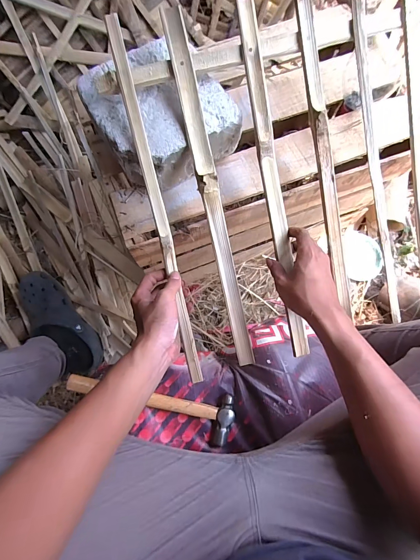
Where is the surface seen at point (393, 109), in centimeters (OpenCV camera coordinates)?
(31.9, -29.8, 51.5)

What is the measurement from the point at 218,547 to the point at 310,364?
11.98 inches

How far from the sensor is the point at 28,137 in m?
0.85

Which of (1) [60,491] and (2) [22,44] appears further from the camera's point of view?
(2) [22,44]

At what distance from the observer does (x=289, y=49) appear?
431mm

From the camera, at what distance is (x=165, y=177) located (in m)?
0.46

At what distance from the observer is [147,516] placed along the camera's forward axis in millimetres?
310

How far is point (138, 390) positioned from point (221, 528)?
0.17 m

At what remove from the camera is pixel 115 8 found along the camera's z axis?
80.1 cm

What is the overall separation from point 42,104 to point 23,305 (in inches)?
23.23

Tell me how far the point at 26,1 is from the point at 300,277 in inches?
40.11

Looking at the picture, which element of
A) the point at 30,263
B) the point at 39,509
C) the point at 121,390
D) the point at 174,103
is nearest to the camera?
the point at 39,509

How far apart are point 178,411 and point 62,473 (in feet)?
0.74

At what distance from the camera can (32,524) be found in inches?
9.47

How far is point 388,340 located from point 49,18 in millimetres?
1149

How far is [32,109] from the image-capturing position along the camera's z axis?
83.9 centimetres

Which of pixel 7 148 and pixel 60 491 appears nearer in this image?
pixel 60 491

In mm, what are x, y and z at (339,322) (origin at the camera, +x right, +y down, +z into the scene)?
(157, 51, 357)

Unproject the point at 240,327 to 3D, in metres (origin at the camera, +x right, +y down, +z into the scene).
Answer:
(0.046, 0.073, 0.451)

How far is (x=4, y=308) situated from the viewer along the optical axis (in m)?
0.76

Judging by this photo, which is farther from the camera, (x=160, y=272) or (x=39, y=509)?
(x=160, y=272)

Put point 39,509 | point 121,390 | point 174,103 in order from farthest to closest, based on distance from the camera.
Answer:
point 174,103 > point 121,390 > point 39,509

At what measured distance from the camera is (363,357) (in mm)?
336
